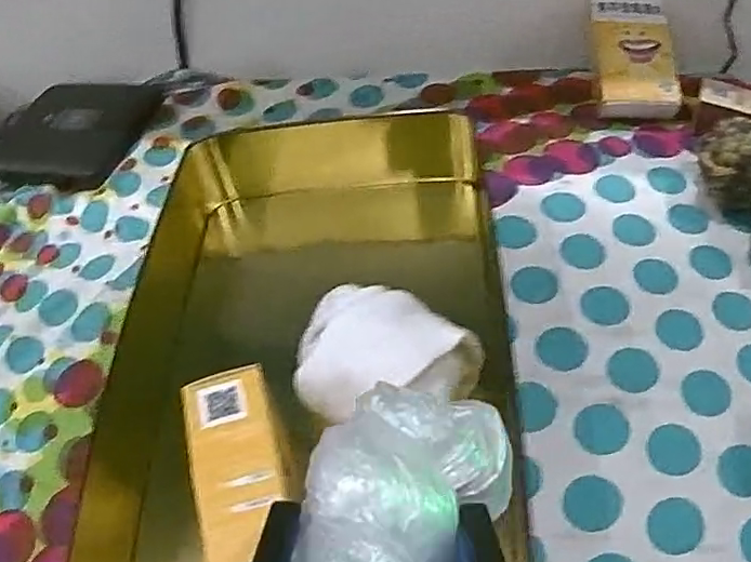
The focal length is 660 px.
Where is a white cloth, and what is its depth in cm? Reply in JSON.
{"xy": [366, 335], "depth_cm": 24.3}
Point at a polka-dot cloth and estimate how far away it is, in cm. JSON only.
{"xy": [739, 506], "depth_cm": 23.4}
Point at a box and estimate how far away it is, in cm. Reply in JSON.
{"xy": [239, 463], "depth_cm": 21.4}
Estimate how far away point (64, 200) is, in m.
0.398
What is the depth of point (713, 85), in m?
0.356
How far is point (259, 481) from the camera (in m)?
0.209
